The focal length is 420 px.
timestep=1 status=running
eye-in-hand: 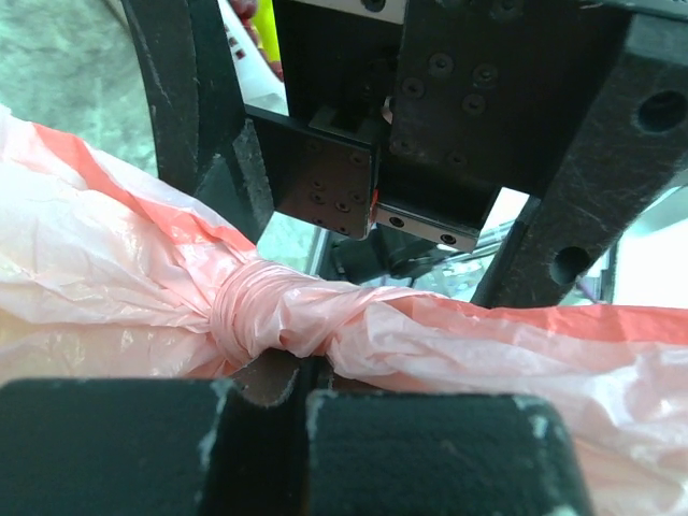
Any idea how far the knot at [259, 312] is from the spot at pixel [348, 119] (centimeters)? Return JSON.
{"estimate_cm": 7.0}
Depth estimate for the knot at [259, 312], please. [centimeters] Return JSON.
{"estimate_cm": 10.0}
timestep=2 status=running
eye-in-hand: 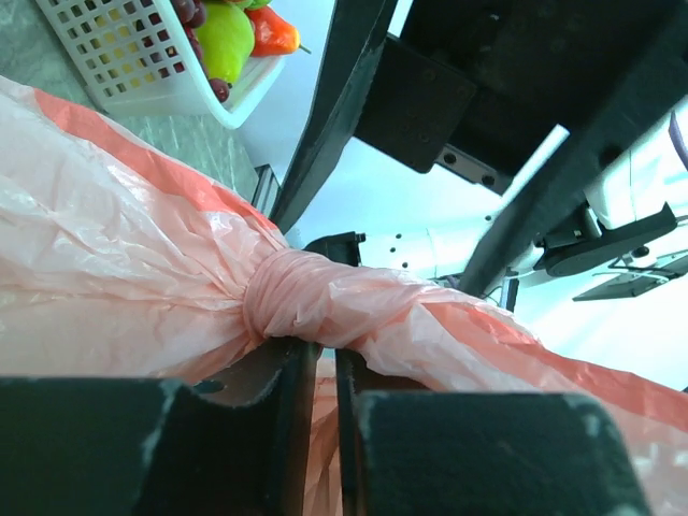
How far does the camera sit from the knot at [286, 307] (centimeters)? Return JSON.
{"estimate_cm": 11.7}
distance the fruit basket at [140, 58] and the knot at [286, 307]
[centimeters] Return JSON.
{"estimate_cm": 26.6}
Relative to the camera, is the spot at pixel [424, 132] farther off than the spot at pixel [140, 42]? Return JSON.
{"estimate": false}
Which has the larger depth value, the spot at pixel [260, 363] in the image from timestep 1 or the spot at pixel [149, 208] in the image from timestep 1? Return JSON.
{"estimate": "spot at pixel [149, 208] in the image from timestep 1"}
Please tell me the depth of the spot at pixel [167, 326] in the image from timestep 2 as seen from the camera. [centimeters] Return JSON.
{"estimate_cm": 13.2}
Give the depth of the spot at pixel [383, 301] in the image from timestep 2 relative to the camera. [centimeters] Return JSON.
{"estimate_cm": 10.5}
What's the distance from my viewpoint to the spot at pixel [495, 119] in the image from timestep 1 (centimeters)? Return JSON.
{"estimate_cm": 9.8}
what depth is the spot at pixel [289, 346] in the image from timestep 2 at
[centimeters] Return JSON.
{"estimate_cm": 10.3}
